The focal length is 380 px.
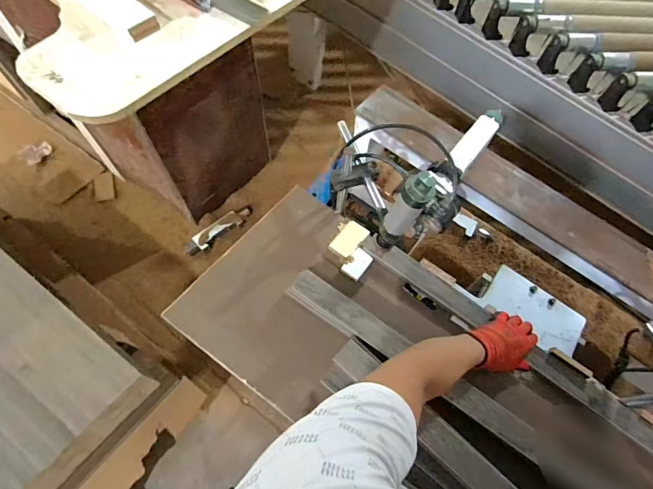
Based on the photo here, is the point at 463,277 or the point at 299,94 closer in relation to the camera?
the point at 463,277

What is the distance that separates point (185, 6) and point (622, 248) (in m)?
1.102

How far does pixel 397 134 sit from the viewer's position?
3.242 ft

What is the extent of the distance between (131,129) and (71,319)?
552 mm

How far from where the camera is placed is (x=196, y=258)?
1635 mm

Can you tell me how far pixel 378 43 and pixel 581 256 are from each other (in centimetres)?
115.9

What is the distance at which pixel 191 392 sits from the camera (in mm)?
1341

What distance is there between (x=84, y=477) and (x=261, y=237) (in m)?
0.884

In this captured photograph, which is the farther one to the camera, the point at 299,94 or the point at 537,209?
the point at 299,94

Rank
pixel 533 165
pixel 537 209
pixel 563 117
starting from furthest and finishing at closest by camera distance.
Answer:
pixel 533 165 → pixel 563 117 → pixel 537 209

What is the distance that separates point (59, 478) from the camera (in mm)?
1057

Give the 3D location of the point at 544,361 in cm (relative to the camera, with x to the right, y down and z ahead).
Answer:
(41.8, 22.5, 67.1)

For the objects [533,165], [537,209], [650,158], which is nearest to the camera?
[537,209]

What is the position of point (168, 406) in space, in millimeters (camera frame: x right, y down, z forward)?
(-498, 526, 1283)

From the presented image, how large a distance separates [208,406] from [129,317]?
42.5 cm

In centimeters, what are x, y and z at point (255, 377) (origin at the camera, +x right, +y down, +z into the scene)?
(-12.0, 23.8, 68.8)

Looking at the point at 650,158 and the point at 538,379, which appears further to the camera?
the point at 650,158

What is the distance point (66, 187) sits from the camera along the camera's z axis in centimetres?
182.0

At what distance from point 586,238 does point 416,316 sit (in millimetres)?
501

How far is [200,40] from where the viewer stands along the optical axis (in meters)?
0.770

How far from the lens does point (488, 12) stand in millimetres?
1155

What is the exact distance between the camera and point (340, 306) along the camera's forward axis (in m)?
0.673

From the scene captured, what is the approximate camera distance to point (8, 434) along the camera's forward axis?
3.222 feet
